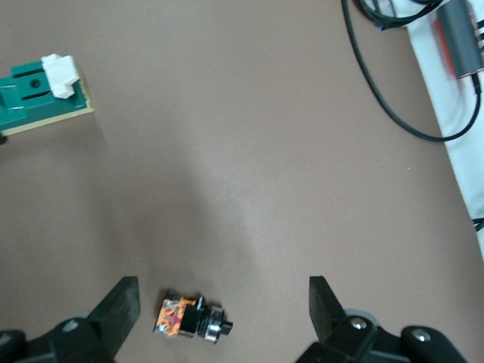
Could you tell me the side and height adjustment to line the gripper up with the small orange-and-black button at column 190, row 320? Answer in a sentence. You'd go 1.7 in to the left and 3.7 in down.
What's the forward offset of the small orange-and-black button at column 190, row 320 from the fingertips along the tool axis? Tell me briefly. 4.7 in forward.
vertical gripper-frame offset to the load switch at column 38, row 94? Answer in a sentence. Nudge it 5.1 in up.
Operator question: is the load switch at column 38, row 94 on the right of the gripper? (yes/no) no
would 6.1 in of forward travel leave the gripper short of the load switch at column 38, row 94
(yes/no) no
